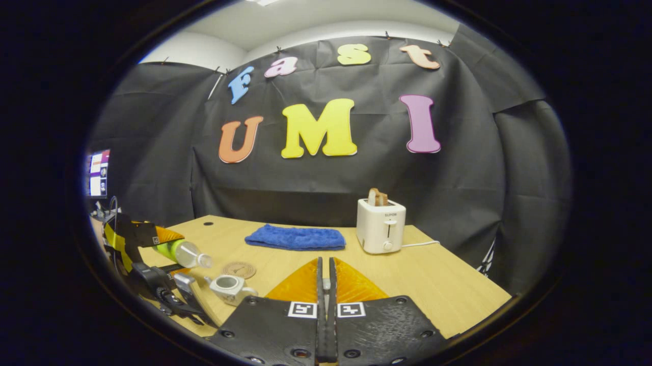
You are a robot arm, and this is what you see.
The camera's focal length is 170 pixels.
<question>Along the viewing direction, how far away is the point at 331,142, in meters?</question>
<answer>Somewhere near 0.688 m.</answer>
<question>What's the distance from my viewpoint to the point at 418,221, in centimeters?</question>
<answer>Roughly 62.9 cm from the viewpoint.</answer>
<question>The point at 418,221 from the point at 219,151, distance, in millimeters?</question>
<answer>Looks like 1197 mm.</answer>
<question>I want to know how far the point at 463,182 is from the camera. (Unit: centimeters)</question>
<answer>Roughly 53.5 cm from the viewpoint.</answer>
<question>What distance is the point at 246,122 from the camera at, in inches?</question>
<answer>The depth is 32.5 in.</answer>
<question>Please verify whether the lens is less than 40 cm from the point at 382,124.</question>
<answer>no</answer>
